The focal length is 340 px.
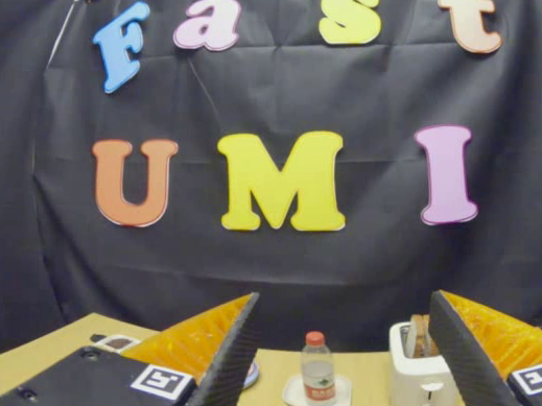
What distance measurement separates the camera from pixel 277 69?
34.72 inches

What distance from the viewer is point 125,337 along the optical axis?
86.5 cm

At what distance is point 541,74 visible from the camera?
0.628 m

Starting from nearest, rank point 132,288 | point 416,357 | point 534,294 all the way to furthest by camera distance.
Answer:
point 416,357
point 534,294
point 132,288

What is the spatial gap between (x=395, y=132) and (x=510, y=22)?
21.46 inches

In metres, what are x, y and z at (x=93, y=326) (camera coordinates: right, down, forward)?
(-0.604, 0.479, 0.909)

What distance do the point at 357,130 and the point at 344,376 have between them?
0.716 metres

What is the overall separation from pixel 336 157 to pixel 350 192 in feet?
0.371

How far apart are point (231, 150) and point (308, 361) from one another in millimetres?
657

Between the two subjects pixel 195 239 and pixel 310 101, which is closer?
pixel 310 101

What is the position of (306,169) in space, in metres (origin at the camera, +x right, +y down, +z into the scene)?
(0.093, -0.101, 0.884)

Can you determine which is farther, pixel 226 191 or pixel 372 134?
pixel 226 191

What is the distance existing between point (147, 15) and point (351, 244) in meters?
1.129

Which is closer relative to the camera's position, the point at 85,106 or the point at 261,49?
the point at 261,49

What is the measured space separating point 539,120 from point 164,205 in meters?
1.107

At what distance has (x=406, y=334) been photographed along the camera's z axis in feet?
1.974

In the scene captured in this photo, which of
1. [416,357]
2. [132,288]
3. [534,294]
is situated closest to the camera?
[416,357]

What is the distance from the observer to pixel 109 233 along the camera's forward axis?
1048mm

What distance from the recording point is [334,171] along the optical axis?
86.8cm

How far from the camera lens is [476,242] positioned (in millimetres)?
772

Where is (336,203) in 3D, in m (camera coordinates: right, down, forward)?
(0.171, 0.001, 0.872)

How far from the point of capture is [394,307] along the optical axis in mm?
849

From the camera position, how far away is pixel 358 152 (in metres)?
0.845
